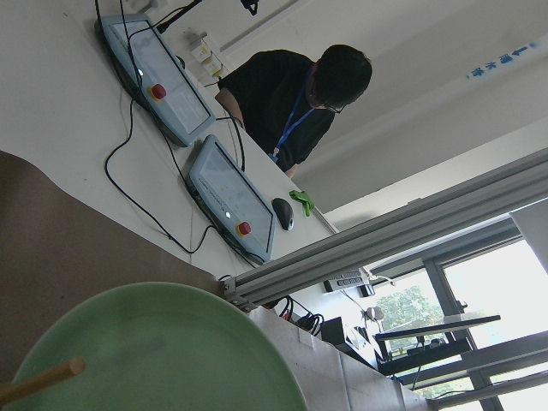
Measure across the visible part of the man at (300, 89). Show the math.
Actual size ≈ 41.3 cm
Edge pixels: (262, 51), (332, 121)
Size in the image = √((332 - 262)² + (121 - 51)²) = 99 px
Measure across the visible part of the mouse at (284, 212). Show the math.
Actual size ≈ 10.3 cm
Edge pixels: (278, 197), (291, 228)
Size in the image = √((291 - 278)² + (228 - 197)²) = 34 px
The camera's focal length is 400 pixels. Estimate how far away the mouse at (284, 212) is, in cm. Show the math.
Depth = focal length × actual size / size in the image = 400 × 10.3 / 34 = 121.2 cm
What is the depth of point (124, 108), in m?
0.770
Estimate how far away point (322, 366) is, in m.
0.813
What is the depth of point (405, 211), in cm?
50.9
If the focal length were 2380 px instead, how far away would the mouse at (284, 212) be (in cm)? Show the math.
Depth = focal length × actual size / size in the image = 2380 × 10.3 / 34 = 721.0 cm
